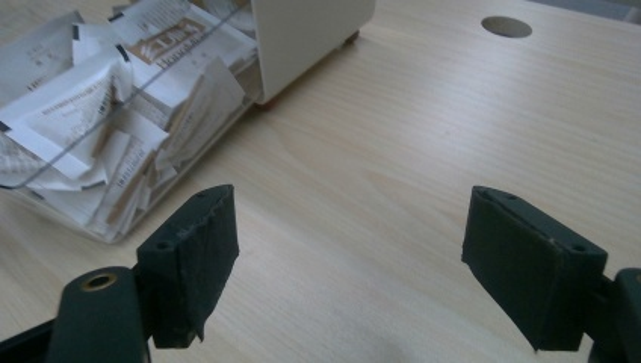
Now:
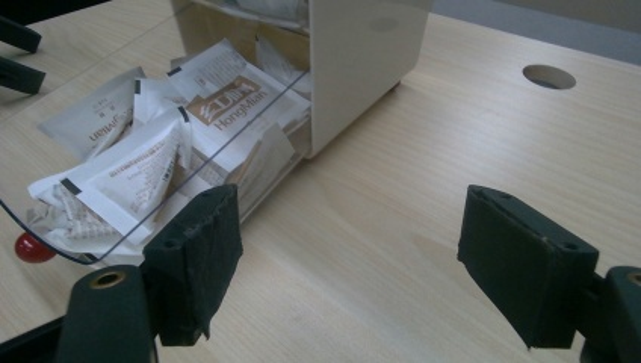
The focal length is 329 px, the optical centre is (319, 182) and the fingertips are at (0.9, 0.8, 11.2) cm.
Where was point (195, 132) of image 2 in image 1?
[136, 71]
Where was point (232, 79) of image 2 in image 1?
[176, 22]
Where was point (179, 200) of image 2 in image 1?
[121, 138]
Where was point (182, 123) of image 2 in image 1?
[121, 62]
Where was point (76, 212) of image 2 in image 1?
[5, 149]
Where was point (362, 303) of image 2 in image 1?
[315, 235]
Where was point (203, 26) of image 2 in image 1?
out of view
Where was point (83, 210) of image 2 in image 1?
[14, 148]
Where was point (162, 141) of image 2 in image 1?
[100, 80]
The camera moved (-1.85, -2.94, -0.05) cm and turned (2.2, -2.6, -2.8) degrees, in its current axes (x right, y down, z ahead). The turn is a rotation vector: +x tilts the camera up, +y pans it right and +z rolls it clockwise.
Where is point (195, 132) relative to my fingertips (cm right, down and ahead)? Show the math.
Same point in image 1: (136, 71)
Lens distortion: small
With the camera's turn undone = (136, 71) rotated by (-2.2, 2.6, 2.8) degrees = (162, 79)
Disparity in y = 79 − 132 = -53 px
Pixels from centre = 79 − 182 = -103 px
Depth = (focal length × move down − pixels from centre × move ahead) / disparity = (329 × (-2.94) − (-103) × (-0.05)) / (-53) = (-967.26 − 5.15) / (-53) = -972.41 / (-53) = 18.3 cm
Right of the camera = (x − centre x) × depth / focal length = (195 − 319) × 18.3 / 329 = -6.9 cm
Down from the camera = (y − centre y) × depth / focal length = (132 − 182) × 18.3 / 329 = -2.8 cm
Offset = (right, down, depth) − fingertips = (-6.9, -2.8, 18.3) − (0.9, 0.8, 11.2) = (-7.8, -3.6, 7.1) cm
Between the fingers? no
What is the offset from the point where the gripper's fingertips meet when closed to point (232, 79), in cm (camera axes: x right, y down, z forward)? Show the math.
Same point in image 1: (176, 22)
Lens distortion: small
With the camera's turn undone = (176, 22) rotated by (-2.2, 2.6, 2.8) degrees = (203, 34)
Disparity in y = 34 − 79 = -45 px
Pixels from centre = 34 − 182 = -148 px
Depth = (focal length × move down − pixels from centre × move ahead) / disparity = (329 × (-2.94) − (-148) × (-0.05)) / (-45) = (-967.26 − 7.4) / (-45) = -974.66 / (-45) = 21.7 cm
Right of the camera = (x − centre x) × depth / focal length = (232 − 319) × 21.7 / 329 = -5.7 cm
Down from the camera = (y − centre y) × depth / focal length = (79 − 182) × 21.7 / 329 = -6.8 cm
Offset = (right, down, depth) − fingertips = (-5.7, -6.8, 21.7) − (0.9, 0.8, 11.2) = (-6.6, -7.6, 10.5) cm
Between the fingers? no
